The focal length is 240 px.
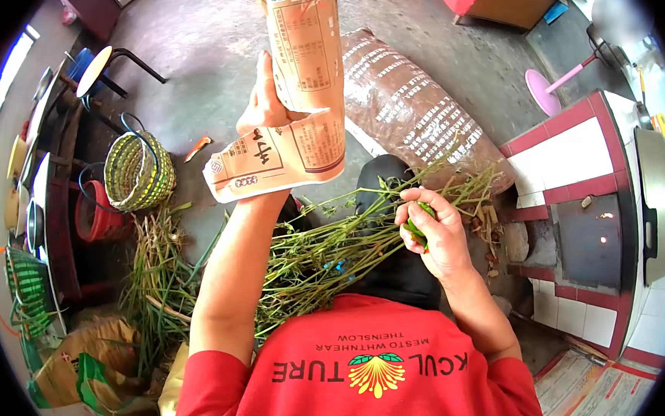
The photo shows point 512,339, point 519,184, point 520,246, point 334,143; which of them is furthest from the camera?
point 520,246

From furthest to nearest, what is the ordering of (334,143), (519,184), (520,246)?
1. (520,246)
2. (519,184)
3. (334,143)

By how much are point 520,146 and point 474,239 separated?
437mm

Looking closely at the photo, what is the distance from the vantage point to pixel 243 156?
221 millimetres

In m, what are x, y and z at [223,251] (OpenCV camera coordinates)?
(-0.123, 0.048, 0.240)

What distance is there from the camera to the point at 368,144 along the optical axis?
0.738 meters

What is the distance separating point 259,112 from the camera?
200 mm

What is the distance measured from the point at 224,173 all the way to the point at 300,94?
11.9 cm

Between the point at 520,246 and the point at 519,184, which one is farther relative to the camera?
the point at 520,246

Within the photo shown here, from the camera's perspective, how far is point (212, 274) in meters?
0.235

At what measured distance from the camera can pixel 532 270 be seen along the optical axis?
0.674m

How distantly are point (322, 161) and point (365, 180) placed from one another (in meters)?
0.253

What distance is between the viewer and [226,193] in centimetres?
23.3

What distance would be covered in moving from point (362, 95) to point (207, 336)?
0.688m

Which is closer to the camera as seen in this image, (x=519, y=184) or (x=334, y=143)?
(x=334, y=143)

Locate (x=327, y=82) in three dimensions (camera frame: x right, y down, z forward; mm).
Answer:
(-4, -91, 153)

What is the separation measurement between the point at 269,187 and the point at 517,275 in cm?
107.3

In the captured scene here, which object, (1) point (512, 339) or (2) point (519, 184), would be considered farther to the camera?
(2) point (519, 184)

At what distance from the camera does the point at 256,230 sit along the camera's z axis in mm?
244

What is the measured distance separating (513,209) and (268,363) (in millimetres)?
991

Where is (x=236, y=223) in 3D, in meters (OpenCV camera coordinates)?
(-0.108, 0.017, 0.247)

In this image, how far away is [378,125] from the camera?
26.09 inches

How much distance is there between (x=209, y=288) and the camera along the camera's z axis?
23.0 cm
